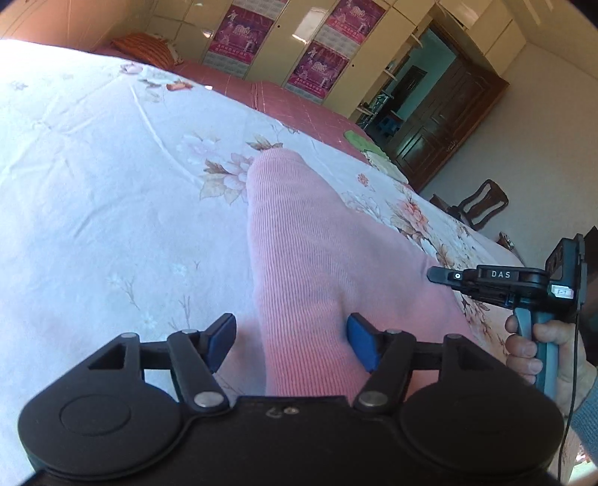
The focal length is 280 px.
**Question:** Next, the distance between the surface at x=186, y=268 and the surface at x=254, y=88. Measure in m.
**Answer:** 1.75 m

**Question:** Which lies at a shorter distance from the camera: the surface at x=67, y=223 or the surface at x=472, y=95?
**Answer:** The surface at x=67, y=223

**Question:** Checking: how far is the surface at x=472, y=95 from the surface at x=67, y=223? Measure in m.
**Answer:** 3.73 m

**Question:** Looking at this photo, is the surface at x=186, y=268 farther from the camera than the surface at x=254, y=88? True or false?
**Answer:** False

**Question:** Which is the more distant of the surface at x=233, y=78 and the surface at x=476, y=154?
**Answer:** The surface at x=476, y=154

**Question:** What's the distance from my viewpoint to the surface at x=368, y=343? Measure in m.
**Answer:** 0.12 m

